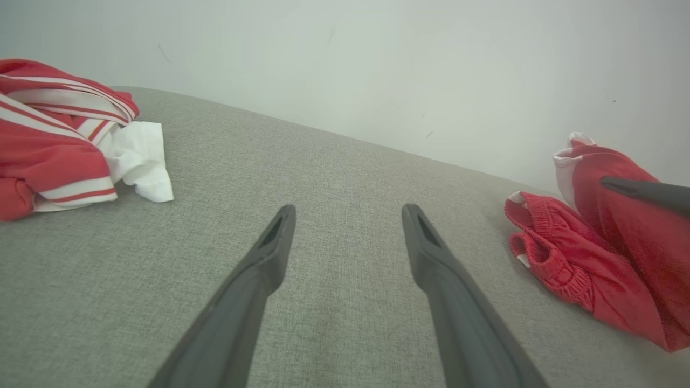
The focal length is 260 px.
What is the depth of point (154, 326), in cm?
14.8
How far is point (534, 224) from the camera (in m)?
0.27
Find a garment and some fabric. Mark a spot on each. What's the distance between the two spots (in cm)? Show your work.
Garment: at (575, 263), depth ≈ 24.3 cm
Fabric: at (61, 111), depth ≈ 21.7 cm
Gap across the image ≈ 49.9 cm
Depth gap = 24.3 - 21.7 = 2.6 cm
Distance = √(gap across the image² + depth gap²) = √(49.9² + 2.6²) = 50.0 cm
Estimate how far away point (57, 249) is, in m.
0.16
